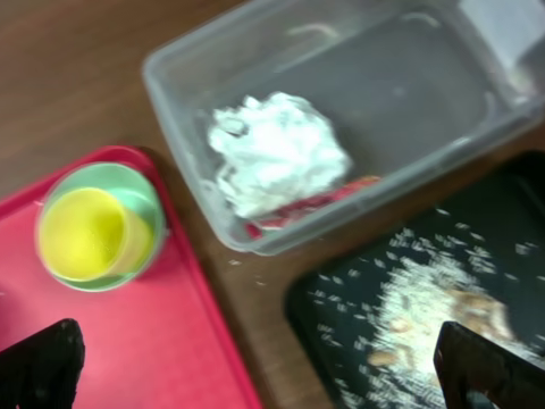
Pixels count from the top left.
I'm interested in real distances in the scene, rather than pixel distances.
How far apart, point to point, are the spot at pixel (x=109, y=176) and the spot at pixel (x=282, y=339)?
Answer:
23.0 centimeters
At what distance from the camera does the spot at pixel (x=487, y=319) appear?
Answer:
Roughly 32.7 centimeters.
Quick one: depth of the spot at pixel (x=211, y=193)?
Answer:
The depth is 34.7 centimeters.
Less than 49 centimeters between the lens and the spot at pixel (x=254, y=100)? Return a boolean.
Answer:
true
